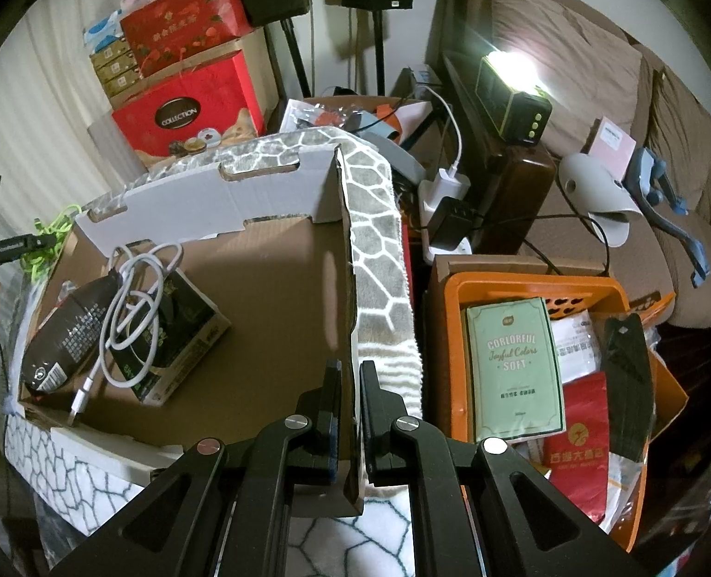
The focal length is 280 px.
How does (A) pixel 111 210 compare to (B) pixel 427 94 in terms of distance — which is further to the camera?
(B) pixel 427 94

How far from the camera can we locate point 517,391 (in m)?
0.194

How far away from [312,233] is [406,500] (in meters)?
0.182

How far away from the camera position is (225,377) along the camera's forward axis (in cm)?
15.1

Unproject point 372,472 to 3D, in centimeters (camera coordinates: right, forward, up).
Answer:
(0.5, 6.6, -5.0)

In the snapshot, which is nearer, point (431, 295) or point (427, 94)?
point (431, 295)

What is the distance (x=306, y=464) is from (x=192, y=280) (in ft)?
0.567

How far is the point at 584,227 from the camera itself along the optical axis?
42.7 centimetres

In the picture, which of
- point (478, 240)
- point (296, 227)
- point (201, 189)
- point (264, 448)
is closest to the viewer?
point (264, 448)

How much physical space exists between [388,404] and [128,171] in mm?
863

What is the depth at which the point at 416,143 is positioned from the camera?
1.744ft

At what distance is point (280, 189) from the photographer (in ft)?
0.585

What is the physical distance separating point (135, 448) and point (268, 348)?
11.0 cm

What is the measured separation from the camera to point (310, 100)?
571 millimetres

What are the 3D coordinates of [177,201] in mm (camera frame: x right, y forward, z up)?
(-131, 173, 65)

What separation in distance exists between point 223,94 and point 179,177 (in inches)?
18.03

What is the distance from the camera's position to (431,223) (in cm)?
39.4

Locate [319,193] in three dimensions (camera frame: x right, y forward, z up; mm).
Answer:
(-24, 182, 64)

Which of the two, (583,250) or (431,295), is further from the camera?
(583,250)

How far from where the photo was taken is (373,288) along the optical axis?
0.187m

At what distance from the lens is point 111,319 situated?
141mm

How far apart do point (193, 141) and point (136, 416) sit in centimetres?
62.7

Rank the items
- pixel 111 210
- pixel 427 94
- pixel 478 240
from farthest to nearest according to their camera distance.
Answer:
pixel 427 94 → pixel 478 240 → pixel 111 210
